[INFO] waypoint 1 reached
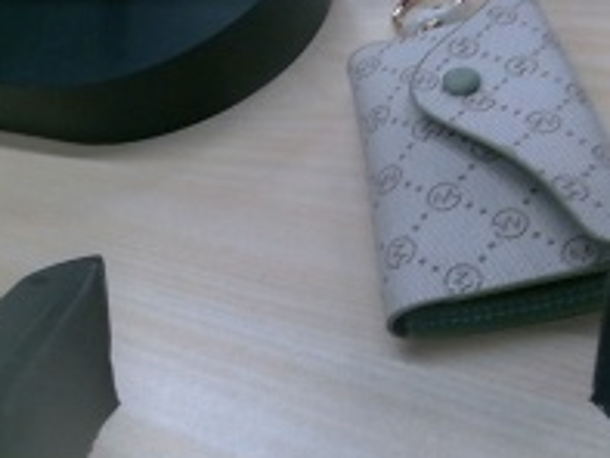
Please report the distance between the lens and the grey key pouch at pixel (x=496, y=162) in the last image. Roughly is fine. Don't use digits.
Seventeen centimetres
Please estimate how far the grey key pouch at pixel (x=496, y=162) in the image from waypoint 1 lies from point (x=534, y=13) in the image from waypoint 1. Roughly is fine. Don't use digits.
Six centimetres
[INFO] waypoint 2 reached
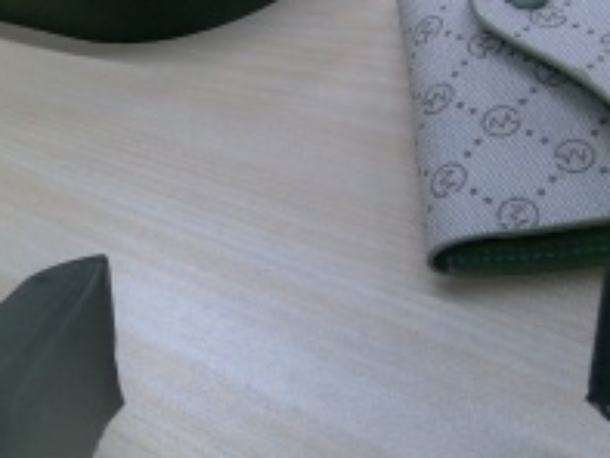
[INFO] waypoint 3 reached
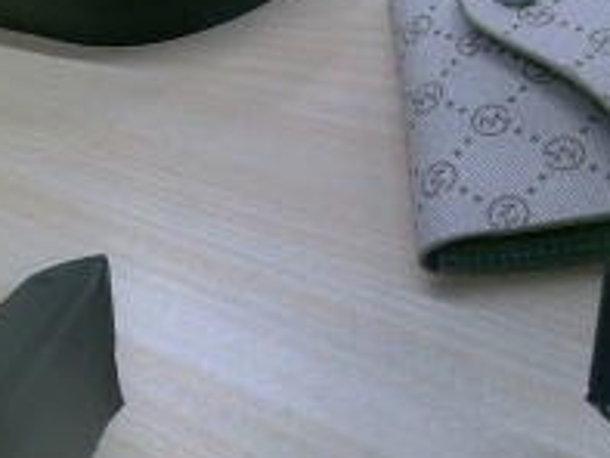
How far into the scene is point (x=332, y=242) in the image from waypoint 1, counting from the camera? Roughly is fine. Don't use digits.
Twenty centimetres
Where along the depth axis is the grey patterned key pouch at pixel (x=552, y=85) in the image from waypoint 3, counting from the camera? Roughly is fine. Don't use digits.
Fifteen centimetres
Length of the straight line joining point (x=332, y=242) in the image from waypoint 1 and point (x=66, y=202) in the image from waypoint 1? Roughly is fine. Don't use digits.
Ten centimetres
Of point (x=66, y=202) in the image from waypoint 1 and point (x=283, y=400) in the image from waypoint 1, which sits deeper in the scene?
Point (x=66, y=202) in the image from waypoint 1
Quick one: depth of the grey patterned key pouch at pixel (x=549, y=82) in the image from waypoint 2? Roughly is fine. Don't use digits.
Sixteen centimetres
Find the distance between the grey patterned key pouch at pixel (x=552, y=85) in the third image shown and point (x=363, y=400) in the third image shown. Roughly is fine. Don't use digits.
Eight centimetres
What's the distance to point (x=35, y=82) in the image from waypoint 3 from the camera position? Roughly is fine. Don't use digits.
Twenty-three centimetres
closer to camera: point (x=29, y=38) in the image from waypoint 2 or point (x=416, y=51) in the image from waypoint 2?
Point (x=416, y=51) in the image from waypoint 2
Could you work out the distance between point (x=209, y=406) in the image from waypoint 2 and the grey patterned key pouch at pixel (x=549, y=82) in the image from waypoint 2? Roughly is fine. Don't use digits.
Eleven centimetres
